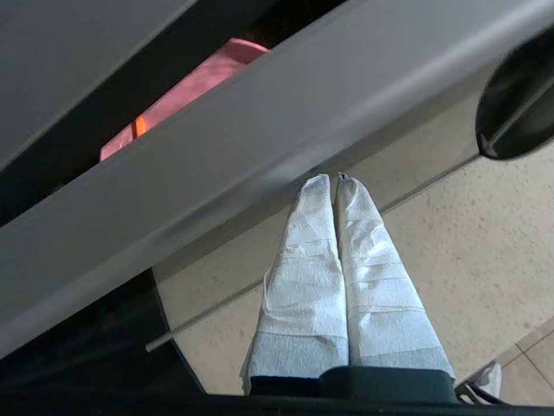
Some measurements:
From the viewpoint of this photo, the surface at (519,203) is 0.309 m away.
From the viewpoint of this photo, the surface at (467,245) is 0.311 m away.
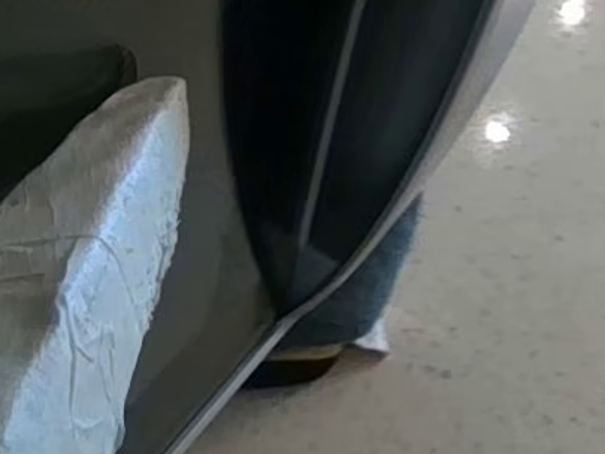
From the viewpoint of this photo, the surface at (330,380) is 0.299 m away.
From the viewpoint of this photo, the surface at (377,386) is 0.300 m away.
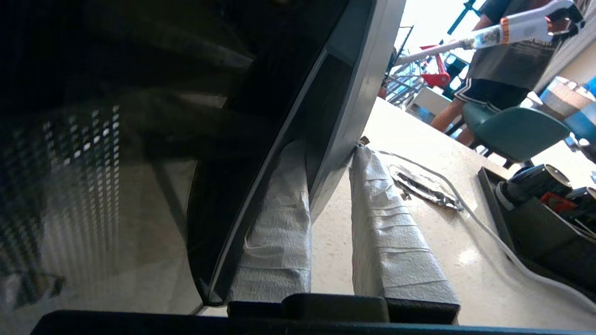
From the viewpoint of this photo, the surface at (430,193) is 0.548 m away.
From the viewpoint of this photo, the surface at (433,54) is 1.239 m away.
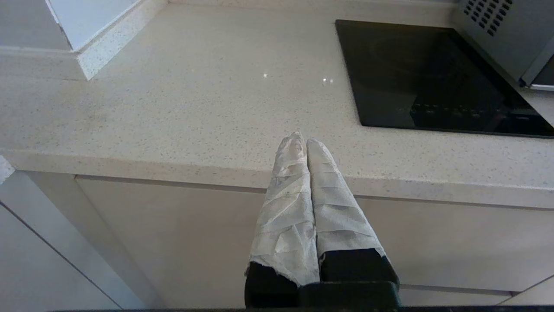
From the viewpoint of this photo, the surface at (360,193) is 0.379 m away.
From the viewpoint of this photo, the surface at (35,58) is 0.480 m away.
